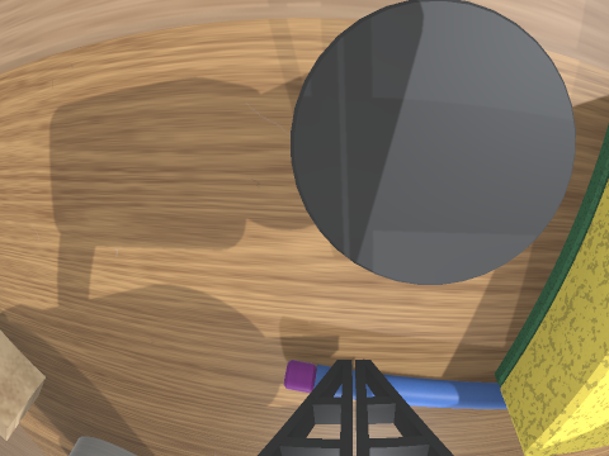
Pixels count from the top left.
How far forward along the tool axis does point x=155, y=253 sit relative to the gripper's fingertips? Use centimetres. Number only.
1.2
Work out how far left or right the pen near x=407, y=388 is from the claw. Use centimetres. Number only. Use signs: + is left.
-1.7
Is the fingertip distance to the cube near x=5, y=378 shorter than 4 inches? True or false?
false
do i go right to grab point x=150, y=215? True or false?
false
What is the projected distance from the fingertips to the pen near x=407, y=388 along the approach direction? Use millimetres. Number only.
8
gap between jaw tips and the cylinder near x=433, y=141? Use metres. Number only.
0.069
